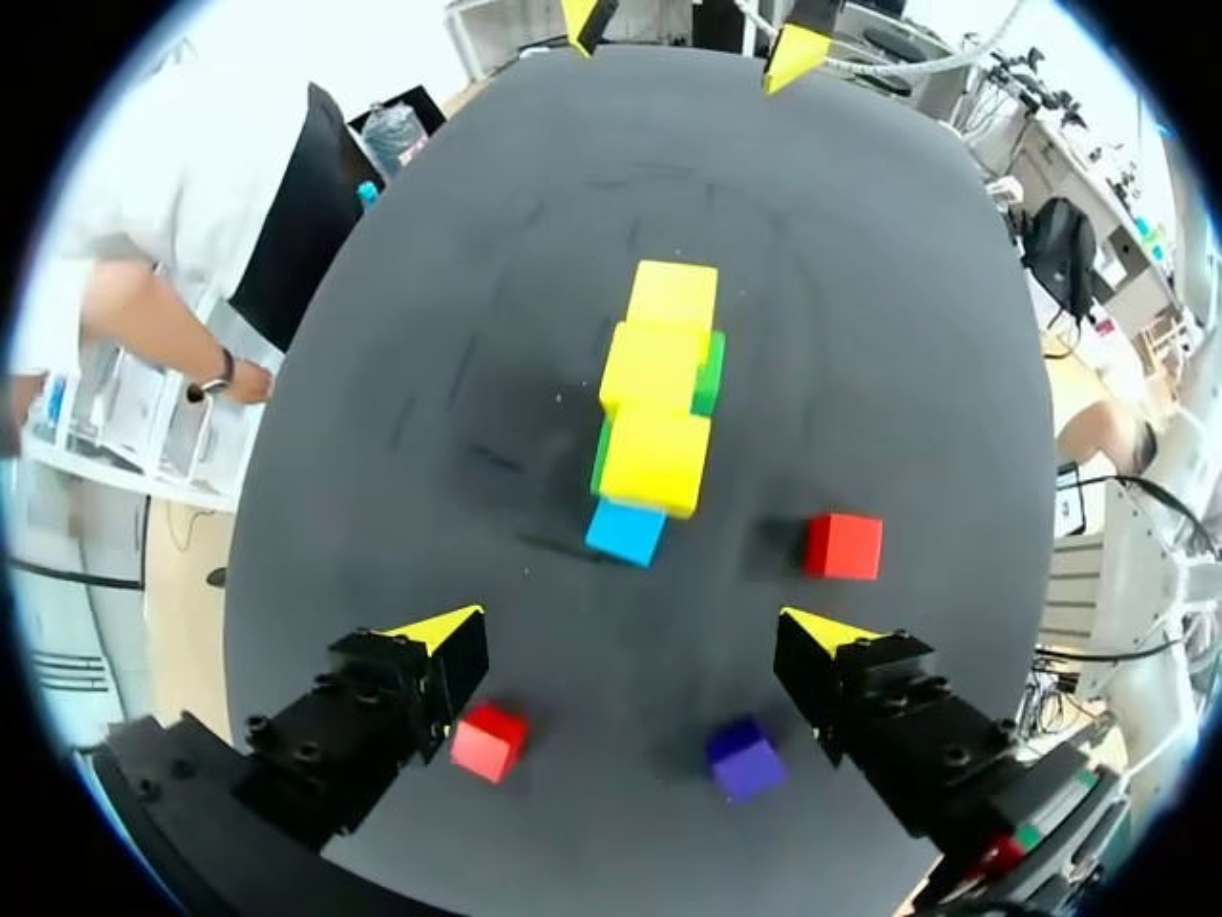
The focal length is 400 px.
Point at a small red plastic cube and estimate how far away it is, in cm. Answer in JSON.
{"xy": [846, 543], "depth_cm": 17.0}
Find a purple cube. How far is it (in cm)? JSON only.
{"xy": [745, 763], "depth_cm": 15.0}
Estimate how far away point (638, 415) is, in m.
0.129
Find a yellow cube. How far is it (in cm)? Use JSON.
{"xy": [655, 449], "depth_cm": 12.6}
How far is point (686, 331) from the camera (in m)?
0.135
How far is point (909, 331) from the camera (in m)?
0.221
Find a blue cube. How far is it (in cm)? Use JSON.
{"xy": [625, 533], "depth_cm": 17.9}
